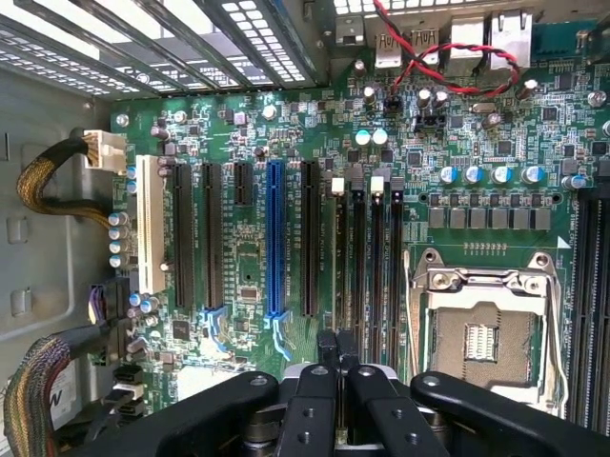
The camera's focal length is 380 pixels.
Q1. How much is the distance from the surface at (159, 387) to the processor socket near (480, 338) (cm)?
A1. Straight line: 20.7 cm.

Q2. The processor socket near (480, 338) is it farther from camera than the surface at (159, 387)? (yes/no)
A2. No

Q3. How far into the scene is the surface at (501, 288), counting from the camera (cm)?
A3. The depth is 19.5 cm.

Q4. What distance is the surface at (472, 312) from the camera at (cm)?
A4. Estimated at 20.4 cm.

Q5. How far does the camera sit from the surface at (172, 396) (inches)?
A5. Somewhere near 9.9 in.

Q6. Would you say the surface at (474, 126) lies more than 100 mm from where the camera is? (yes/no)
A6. Yes

